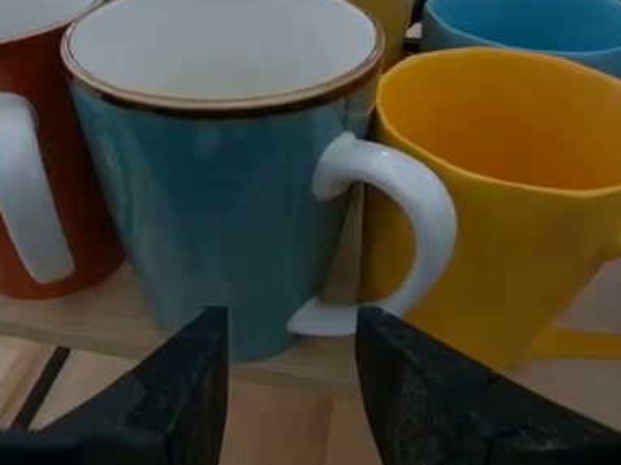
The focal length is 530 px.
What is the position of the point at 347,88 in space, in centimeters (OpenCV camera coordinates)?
(0.9, -3.6, 13.4)

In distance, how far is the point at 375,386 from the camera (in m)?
0.09

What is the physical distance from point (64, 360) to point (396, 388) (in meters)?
0.33

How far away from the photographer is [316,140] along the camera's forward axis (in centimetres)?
13.7

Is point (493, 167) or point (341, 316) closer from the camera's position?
point (341, 316)

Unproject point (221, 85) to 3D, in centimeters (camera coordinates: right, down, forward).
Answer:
(-2.4, -3.9, 13.9)

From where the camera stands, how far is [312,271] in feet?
0.59

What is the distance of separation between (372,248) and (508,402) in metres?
0.12

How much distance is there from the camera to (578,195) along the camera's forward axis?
0.14 m

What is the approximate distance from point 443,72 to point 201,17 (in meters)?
0.09

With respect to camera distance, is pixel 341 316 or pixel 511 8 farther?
pixel 511 8

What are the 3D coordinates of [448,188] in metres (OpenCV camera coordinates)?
(0.035, -0.011, 0.141)

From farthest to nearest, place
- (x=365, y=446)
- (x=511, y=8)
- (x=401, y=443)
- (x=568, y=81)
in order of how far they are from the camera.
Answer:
1. (x=365, y=446)
2. (x=511, y=8)
3. (x=568, y=81)
4. (x=401, y=443)

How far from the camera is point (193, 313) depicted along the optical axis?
18.1 centimetres

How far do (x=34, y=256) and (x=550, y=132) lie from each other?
0.18 metres

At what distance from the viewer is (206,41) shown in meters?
0.16

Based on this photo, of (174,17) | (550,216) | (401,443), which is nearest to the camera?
(401,443)

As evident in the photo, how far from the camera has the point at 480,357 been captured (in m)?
0.19

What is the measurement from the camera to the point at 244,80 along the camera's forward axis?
140mm

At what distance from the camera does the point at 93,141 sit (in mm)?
144

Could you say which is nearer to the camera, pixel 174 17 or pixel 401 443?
pixel 401 443

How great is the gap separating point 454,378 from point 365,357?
26 mm

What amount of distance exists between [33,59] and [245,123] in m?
0.07
